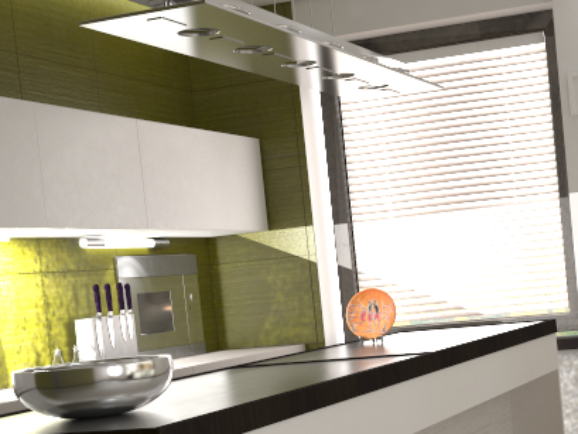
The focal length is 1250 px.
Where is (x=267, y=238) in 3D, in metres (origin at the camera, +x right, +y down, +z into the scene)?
(-0.10, 0.10, 6.01)

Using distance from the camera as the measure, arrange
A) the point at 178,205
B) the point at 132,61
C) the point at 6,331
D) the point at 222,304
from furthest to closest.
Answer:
the point at 222,304 → the point at 132,61 → the point at 178,205 → the point at 6,331

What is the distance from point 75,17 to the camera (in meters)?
5.39

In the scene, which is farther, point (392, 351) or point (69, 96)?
point (69, 96)

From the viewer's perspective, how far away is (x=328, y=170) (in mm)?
6059

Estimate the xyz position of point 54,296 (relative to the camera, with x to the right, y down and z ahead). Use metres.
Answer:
(-0.90, 0.31, 5.01)

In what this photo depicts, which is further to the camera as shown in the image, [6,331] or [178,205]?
[178,205]

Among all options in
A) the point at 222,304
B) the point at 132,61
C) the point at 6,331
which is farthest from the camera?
the point at 222,304

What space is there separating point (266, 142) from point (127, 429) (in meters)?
3.88

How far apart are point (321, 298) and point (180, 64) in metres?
1.29

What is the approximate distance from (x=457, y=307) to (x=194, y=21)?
10.1 ft

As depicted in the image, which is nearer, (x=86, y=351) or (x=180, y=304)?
(x=86, y=351)

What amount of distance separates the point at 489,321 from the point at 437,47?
4.25ft

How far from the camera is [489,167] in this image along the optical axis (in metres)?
5.75

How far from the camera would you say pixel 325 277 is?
598cm

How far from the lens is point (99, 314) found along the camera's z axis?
4.98m

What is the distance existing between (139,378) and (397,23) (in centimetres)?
359

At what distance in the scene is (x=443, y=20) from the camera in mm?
5696

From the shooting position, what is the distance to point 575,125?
5.29 meters

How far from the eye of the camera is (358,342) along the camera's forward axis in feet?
14.9

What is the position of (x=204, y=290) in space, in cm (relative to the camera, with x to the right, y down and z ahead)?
(-40, 35, 606)

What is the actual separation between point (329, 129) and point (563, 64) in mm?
1239

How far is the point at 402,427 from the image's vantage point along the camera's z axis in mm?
3163
